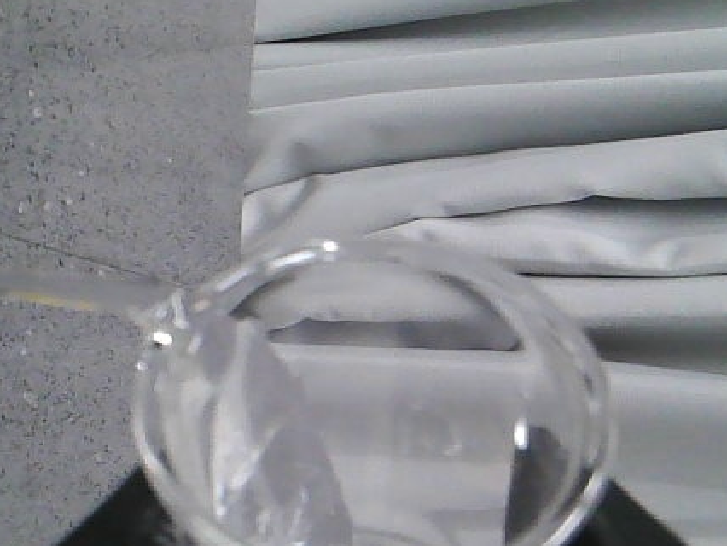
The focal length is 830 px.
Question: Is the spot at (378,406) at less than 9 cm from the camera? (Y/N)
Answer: N

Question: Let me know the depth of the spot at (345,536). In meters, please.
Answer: approx. 0.108 m

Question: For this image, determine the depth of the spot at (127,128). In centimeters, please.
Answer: approx. 46.6 cm

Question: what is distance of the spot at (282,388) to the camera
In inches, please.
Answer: approx. 4.4 in

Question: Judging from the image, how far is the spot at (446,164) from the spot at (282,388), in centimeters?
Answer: approx. 49.2 cm

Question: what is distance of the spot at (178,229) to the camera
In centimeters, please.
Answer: approx. 52.7 cm

